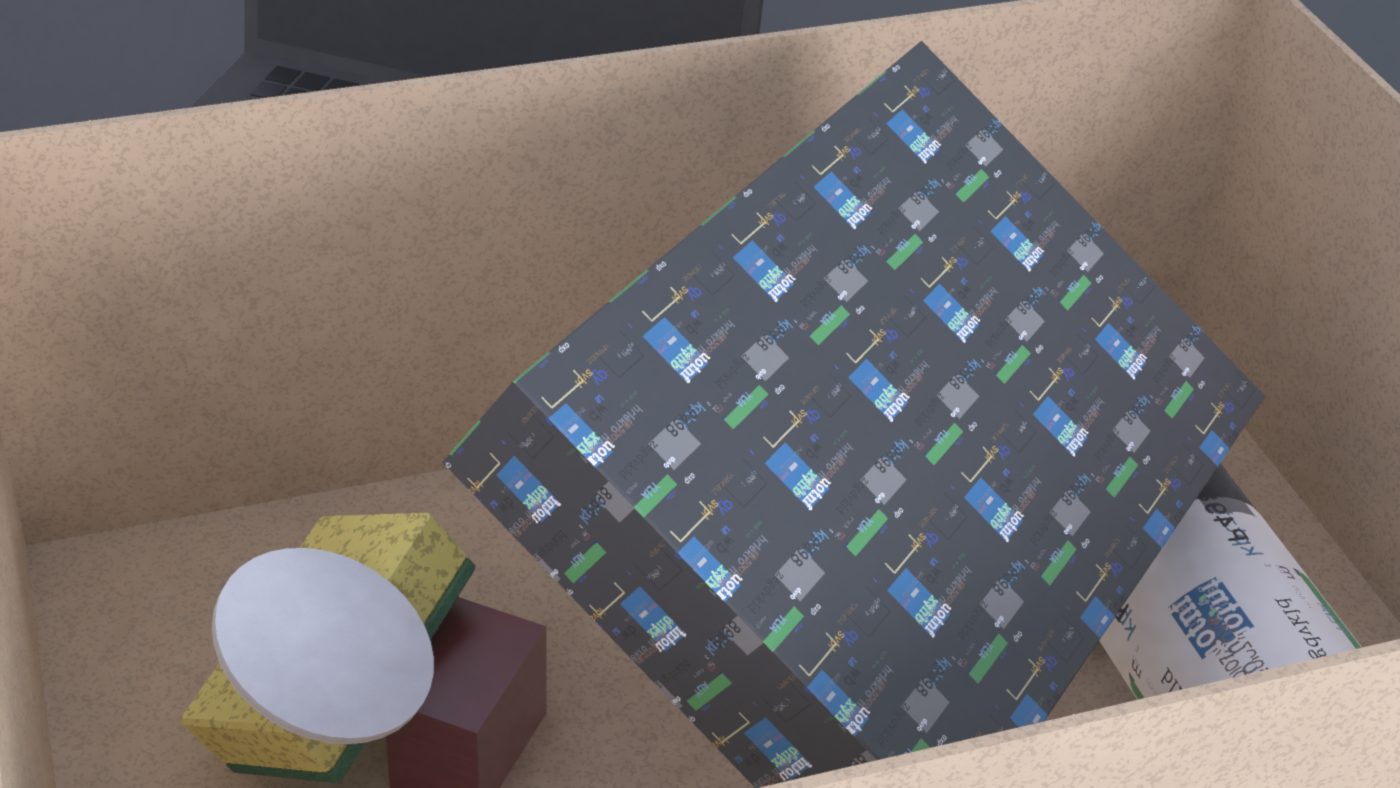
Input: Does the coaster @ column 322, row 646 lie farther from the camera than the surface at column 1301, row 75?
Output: No.
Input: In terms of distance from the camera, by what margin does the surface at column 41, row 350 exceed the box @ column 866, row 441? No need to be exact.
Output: 160 millimetres farther.
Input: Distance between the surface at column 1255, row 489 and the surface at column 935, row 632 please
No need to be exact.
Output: Straight line: 377 millimetres.
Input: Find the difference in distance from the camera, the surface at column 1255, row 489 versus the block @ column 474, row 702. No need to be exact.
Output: Depth difference is 200 millimetres.
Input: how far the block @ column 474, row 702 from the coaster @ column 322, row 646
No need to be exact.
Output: Roughly 74 millimetres in a straight line.
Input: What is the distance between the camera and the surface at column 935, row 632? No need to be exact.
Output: About 709 millimetres.
